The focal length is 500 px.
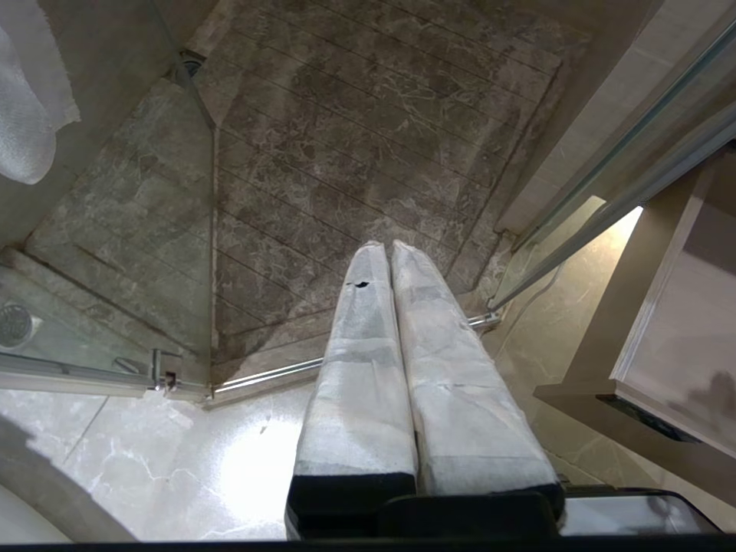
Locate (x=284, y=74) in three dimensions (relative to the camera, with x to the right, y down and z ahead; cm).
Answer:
(-18.8, -44.7, 110.6)

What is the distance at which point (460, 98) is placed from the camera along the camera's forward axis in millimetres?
1106

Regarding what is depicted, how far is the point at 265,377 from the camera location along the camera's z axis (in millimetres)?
909

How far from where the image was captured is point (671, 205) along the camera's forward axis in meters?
0.709

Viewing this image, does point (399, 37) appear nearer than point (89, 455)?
No

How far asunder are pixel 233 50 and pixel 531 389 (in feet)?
3.167

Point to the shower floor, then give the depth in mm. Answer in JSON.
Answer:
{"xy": [351, 153], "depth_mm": 1060}

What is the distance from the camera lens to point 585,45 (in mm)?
1138

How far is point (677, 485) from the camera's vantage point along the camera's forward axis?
0.935 m

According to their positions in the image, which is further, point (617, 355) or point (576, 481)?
point (576, 481)

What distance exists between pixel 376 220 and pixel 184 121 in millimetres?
406

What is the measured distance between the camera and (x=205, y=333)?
900 millimetres

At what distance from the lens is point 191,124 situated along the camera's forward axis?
0.918 meters

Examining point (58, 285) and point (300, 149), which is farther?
point (300, 149)

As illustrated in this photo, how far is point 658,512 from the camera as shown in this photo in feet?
2.309

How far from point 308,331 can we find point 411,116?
1.686 ft

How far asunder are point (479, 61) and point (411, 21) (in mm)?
183

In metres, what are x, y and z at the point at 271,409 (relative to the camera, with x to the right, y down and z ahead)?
(-0.186, 0.252, 0.934)
